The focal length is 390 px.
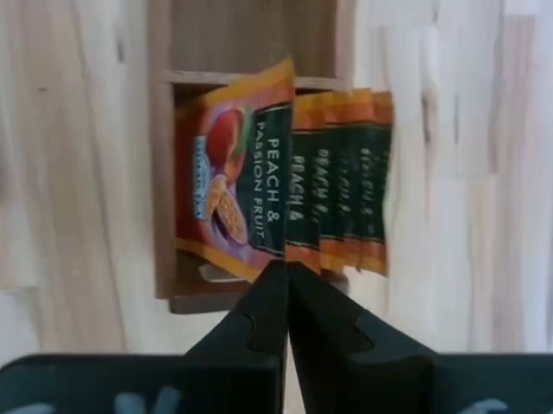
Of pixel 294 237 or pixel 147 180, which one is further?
pixel 147 180

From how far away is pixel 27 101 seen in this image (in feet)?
0.528

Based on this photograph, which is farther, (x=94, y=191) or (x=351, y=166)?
(x=94, y=191)

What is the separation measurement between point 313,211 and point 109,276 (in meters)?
0.108

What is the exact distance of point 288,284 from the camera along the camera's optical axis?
90 millimetres

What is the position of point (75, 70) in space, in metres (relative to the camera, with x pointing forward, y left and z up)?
(0.165, 0.090, 0.061)

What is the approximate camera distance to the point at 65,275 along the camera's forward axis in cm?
17.6

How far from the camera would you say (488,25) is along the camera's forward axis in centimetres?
22.8

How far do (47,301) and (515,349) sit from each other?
29.3 cm

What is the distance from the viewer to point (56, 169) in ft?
0.552

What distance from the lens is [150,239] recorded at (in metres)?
0.186

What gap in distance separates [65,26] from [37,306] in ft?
0.423

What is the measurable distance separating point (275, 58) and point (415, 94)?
0.277 feet

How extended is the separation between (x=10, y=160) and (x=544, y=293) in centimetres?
32.9

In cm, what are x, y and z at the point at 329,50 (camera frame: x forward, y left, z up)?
(16.5, -2.2, 6.6)

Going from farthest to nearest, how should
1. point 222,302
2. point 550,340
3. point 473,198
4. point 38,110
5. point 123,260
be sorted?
1. point 550,340
2. point 473,198
3. point 123,260
4. point 38,110
5. point 222,302

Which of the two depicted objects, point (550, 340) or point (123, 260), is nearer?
point (123, 260)

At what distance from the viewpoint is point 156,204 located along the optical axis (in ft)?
0.459

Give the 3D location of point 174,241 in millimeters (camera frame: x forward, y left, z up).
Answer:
(143, 39, -13)

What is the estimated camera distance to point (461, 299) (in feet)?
0.823

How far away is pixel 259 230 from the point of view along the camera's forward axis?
0.403 feet

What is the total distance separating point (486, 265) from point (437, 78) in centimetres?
12.2

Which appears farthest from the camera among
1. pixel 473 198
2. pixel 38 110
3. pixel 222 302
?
pixel 473 198
